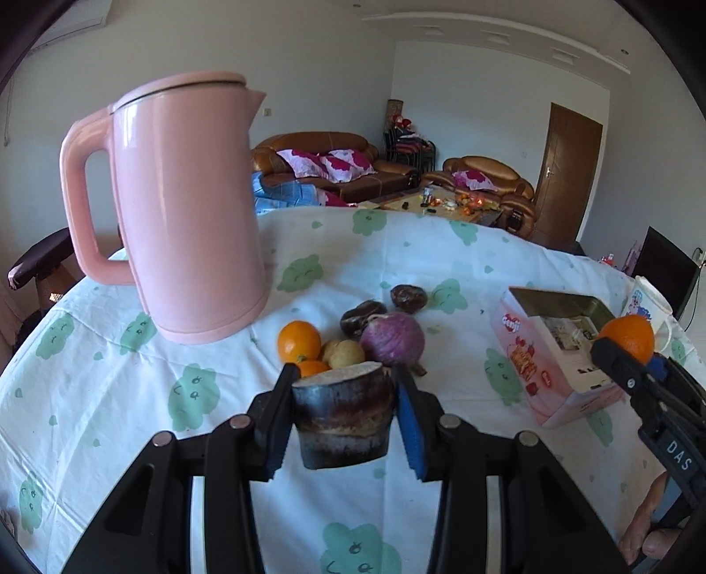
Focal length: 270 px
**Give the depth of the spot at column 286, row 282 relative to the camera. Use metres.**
The camera sees the spot at column 286, row 282 at a depth of 0.309 metres.

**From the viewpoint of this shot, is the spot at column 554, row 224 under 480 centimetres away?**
yes

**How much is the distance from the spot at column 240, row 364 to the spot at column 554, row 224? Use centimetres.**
Between the spot at column 240, row 364 and the spot at column 554, row 224, the distance is 466.1 centimetres.

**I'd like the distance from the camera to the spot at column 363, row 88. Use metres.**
In camera coordinates, the spot at column 363, row 88 has a depth of 3.025 metres.

